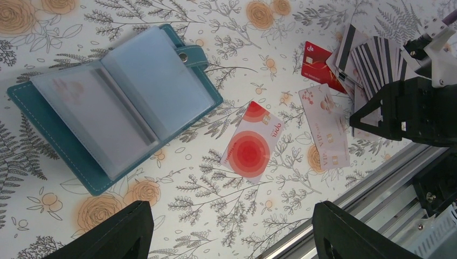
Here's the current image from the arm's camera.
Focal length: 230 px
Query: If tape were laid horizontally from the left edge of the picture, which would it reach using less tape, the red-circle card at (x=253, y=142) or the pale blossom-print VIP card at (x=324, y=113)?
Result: the red-circle card
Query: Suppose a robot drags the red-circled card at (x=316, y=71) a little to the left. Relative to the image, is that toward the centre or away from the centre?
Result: toward the centre
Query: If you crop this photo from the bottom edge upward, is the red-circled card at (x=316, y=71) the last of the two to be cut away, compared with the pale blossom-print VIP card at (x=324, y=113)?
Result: yes
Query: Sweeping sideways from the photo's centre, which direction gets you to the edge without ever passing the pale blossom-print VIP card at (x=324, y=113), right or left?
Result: left
